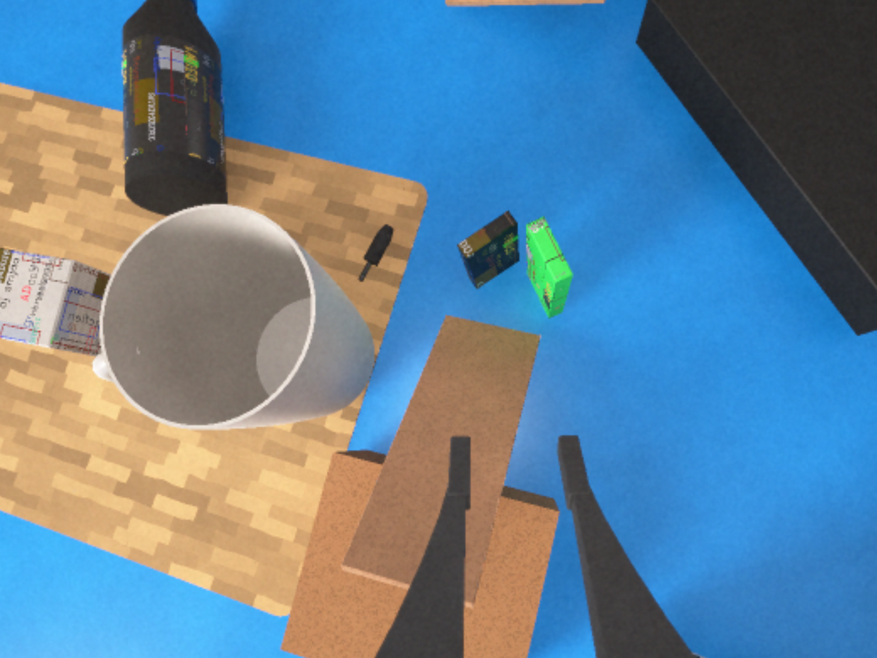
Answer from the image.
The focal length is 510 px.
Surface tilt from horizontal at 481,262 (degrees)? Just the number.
90
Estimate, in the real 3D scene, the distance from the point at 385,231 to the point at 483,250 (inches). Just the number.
3
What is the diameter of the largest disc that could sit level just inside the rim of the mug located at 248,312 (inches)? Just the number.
4
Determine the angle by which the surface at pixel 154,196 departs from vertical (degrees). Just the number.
0
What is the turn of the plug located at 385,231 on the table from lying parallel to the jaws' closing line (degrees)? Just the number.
62
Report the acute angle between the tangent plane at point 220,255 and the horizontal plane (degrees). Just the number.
86
